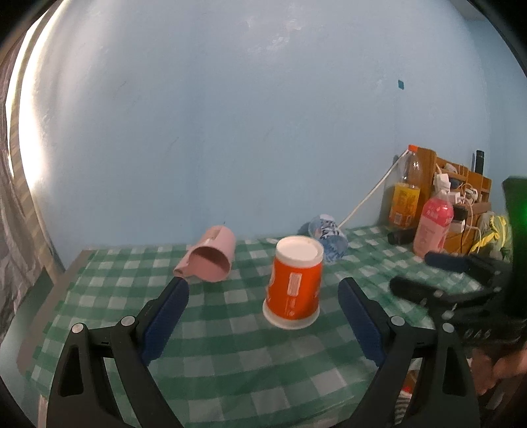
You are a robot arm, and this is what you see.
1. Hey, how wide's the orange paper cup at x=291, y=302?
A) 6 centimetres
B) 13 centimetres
A
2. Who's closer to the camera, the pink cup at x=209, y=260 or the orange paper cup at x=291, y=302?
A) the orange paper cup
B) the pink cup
A
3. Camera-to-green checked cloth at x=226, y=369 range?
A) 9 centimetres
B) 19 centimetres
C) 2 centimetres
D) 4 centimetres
B
